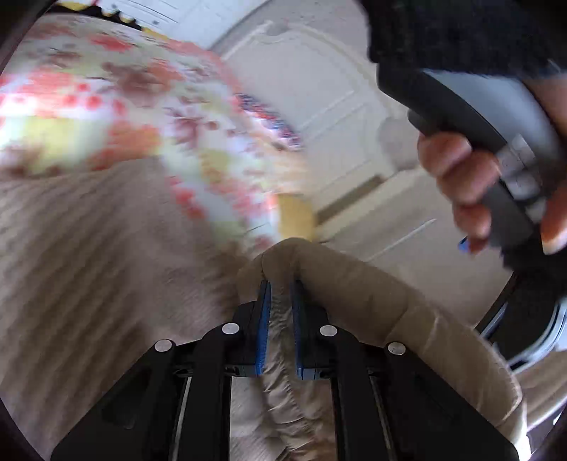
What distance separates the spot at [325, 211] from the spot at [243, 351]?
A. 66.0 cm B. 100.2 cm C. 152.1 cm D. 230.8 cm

B

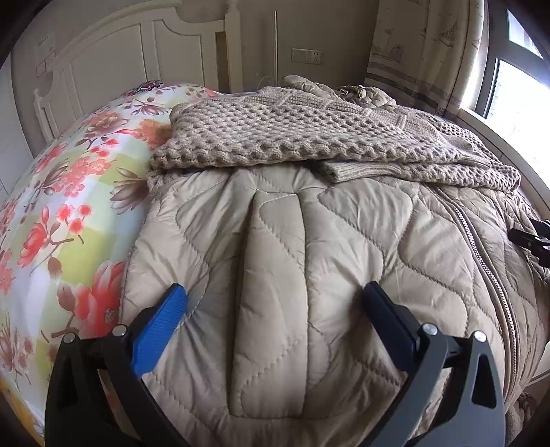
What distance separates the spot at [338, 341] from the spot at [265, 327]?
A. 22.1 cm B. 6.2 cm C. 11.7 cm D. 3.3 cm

D

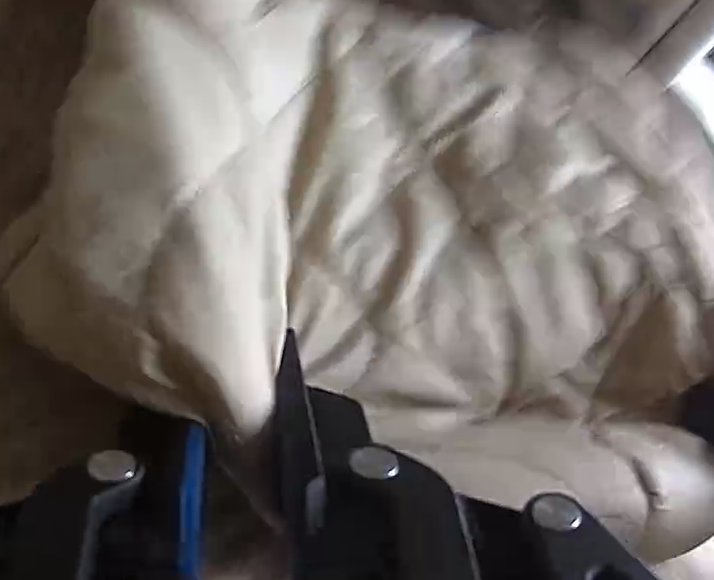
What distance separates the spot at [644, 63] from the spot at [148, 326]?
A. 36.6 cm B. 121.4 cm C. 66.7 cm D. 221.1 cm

C

